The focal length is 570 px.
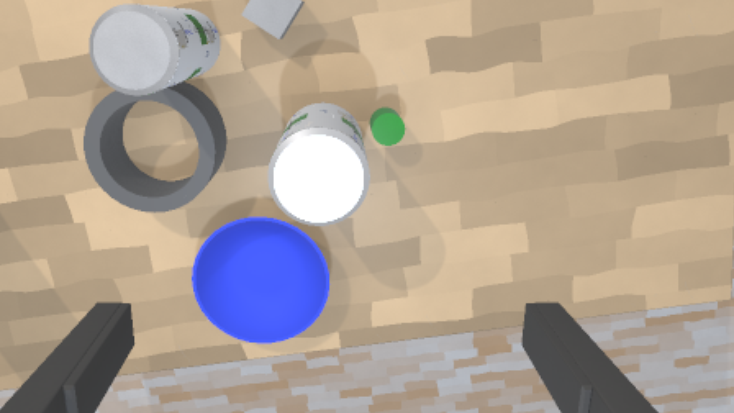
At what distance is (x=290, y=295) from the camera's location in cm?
51.4

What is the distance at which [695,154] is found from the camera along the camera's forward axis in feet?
1.637

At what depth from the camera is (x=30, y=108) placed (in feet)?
1.494

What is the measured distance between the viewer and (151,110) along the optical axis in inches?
18.17

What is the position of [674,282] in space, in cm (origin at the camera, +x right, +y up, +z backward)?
(27.4, -6.8, -53.6)

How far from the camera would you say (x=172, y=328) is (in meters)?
0.525

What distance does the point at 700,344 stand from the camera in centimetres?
150.1

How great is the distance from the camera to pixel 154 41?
318 millimetres

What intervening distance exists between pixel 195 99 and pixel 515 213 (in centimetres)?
28.6

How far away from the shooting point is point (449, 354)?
147.6 cm

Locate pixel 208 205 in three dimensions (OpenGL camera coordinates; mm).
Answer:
(-139, 1, -490)
